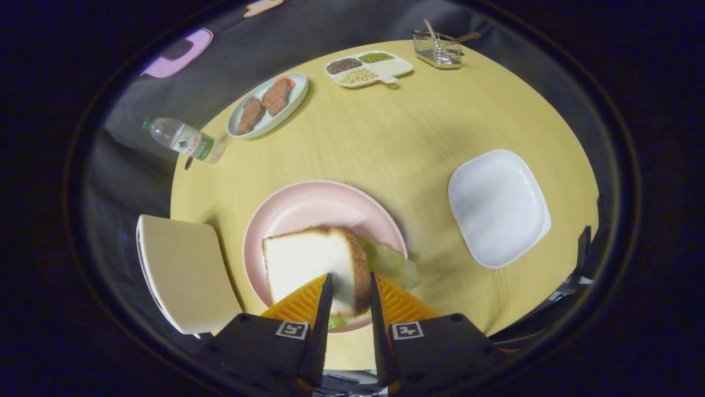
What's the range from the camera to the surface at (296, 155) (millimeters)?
266 mm
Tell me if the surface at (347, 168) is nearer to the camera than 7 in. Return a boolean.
false
